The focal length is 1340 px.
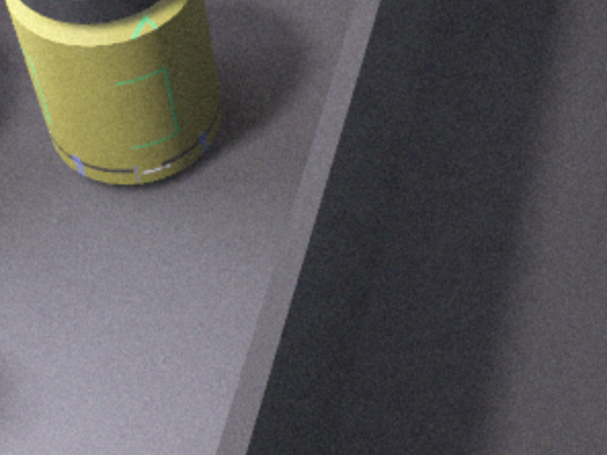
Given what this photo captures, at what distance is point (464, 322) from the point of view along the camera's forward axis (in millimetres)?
438

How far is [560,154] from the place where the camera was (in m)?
0.47

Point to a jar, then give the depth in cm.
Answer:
[113, 25], 41.5 cm

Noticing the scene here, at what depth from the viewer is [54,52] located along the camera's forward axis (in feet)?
1.39

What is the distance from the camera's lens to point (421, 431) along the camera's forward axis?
417 millimetres

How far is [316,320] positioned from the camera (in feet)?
1.14
